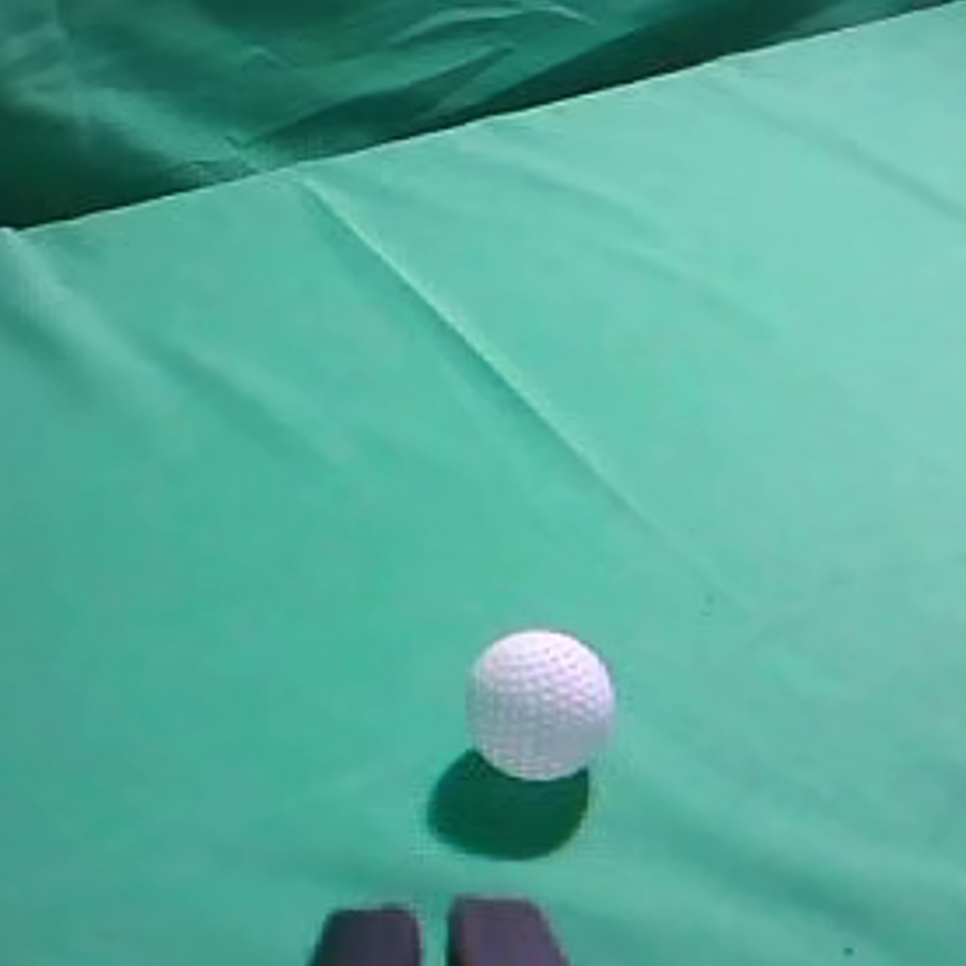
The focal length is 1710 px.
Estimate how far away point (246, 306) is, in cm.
60.3
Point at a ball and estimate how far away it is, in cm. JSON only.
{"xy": [537, 684], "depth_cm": 41.5}
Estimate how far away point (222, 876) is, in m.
0.41
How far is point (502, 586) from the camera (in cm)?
49.4
